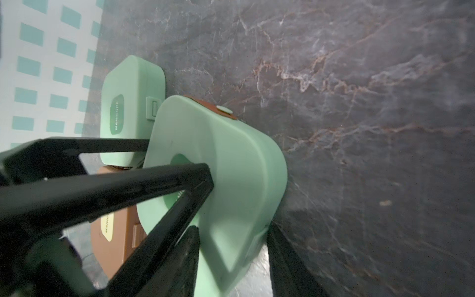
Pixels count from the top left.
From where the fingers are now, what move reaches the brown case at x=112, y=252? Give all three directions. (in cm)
left by 13.0, down by 8.7, forward by 4.7

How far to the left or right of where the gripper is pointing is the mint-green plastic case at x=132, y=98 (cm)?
left by 10.3

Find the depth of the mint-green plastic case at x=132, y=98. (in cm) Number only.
16.7

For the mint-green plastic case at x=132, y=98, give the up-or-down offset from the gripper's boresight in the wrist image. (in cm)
up by 5.2

